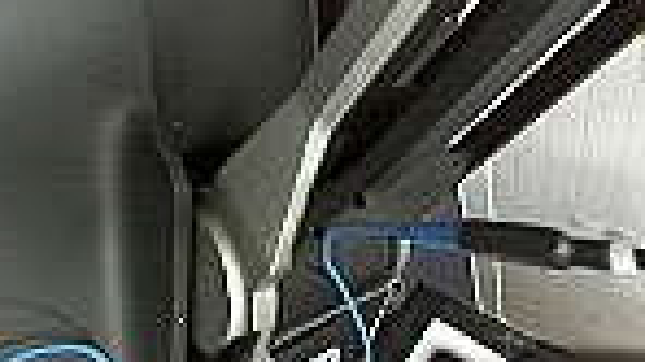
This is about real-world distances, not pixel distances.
Point (211,167) and point (202,106) sit about 5.1 cm from each other.
Checking point (333,338) against point (185,159), the farther from the camera turns out to be point (333,338).
Of the two, point (560,189) and point (202,106), the farther is point (560,189).
The depth of point (93,211) exceeds that of point (19,58) by 3.6 cm.
The camera is separated from point (211,167) by 33.4 cm.
A string stretched from point (333,338) to point (19,58) would measure 39.5 cm.
Straight-line distance, point (560,189) to point (185,159): 111.4 cm.
